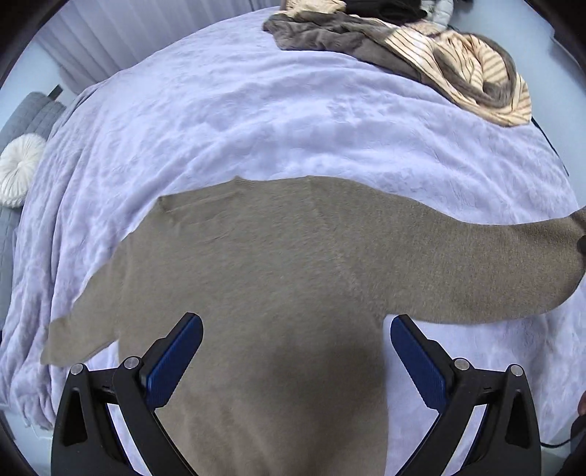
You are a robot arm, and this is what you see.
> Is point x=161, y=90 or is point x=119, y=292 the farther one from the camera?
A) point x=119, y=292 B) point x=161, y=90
B) point x=161, y=90
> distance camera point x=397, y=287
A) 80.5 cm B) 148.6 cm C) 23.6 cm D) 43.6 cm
C) 23.6 cm
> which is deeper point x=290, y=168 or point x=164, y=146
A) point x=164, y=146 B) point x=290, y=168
A) point x=164, y=146
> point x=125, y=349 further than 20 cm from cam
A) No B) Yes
B) Yes
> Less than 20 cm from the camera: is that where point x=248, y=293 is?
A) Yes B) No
B) No
